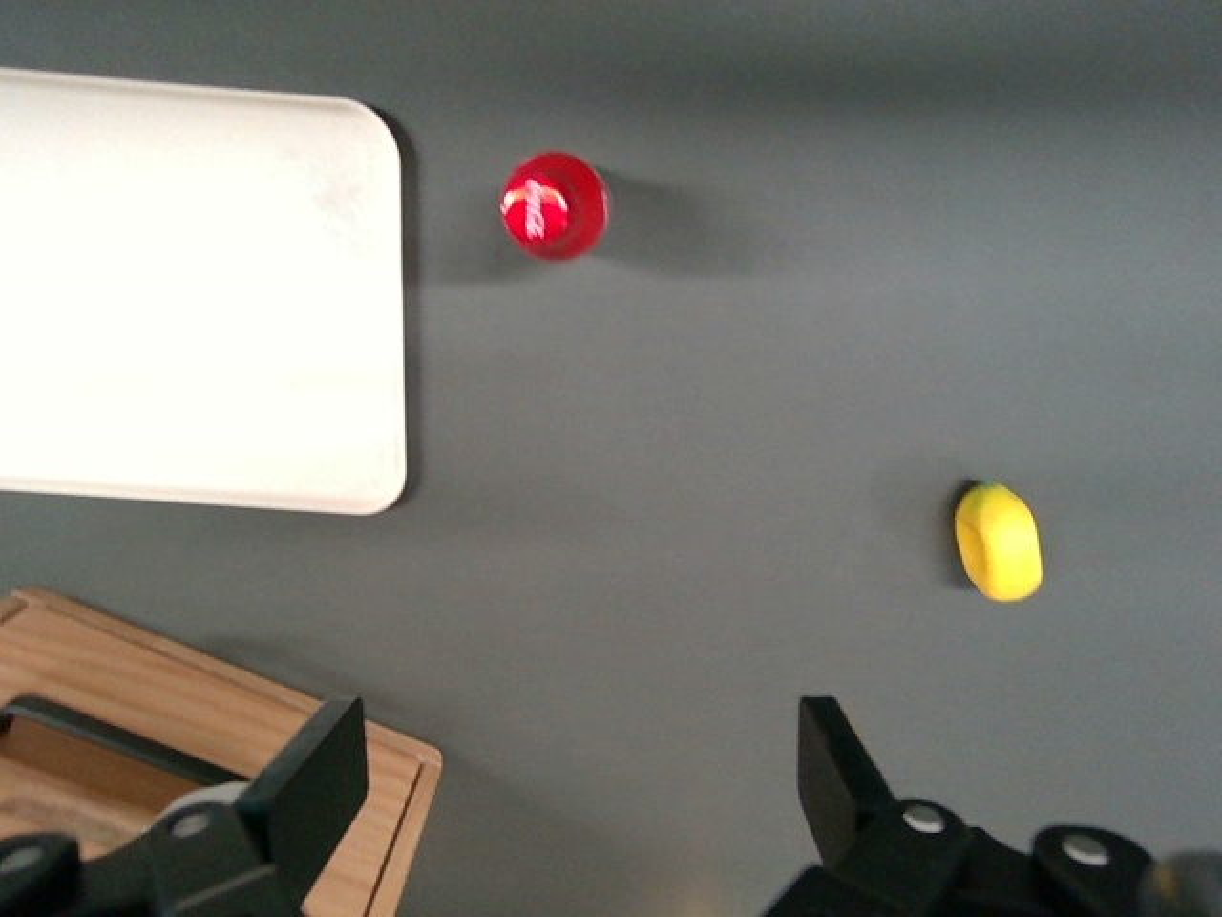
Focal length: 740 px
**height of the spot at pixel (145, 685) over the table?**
49mm

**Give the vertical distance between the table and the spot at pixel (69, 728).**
128mm

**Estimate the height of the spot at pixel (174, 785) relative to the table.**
117mm

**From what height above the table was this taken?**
479mm

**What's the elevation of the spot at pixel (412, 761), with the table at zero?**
24mm

